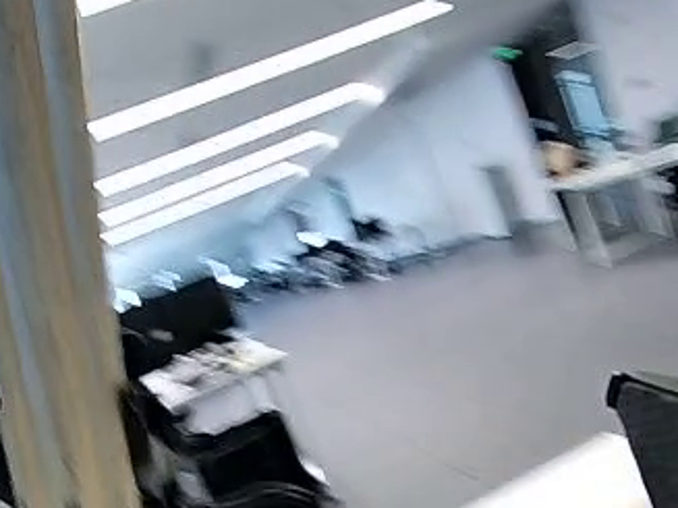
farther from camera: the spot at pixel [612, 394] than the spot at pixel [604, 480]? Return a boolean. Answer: false
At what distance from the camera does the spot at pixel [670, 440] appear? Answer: 0.078 meters
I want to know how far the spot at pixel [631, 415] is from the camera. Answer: 0.088 meters
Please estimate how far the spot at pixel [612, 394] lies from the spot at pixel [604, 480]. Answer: 0.649 meters
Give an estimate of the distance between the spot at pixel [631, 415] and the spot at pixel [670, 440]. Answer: 0.010 meters
